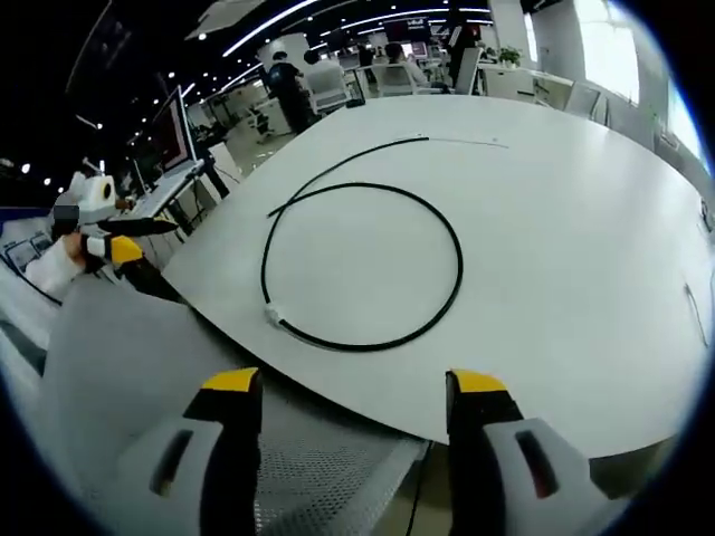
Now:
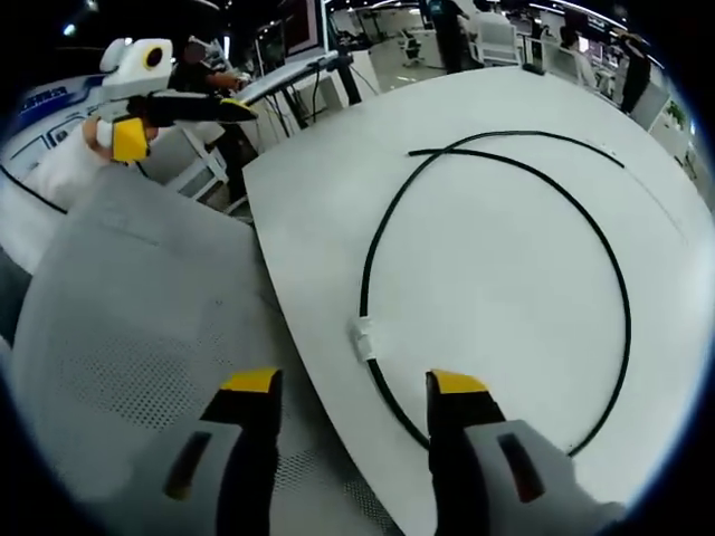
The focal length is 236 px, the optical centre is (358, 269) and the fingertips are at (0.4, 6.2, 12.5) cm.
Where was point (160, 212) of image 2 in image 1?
[126, 302]
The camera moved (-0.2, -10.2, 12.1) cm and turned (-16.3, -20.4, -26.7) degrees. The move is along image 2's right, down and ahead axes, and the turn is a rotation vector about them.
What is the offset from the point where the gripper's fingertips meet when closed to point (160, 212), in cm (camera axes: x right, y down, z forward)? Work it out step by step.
Match in image 1: (126, 302)
Lens distortion: too large to triangulate
Estimated depth ≈ 18.6 cm
Right of the camera ≈ -21.9 cm
Down from the camera ≈ -6.3 cm
From the fingertips = (right, down, depth) − fingertips = (-21.9, -6.3, 18.6) − (0.4, 6.2, 12.5) = (-22.3, -12.5, 6.1) cm
Between the fingers? no
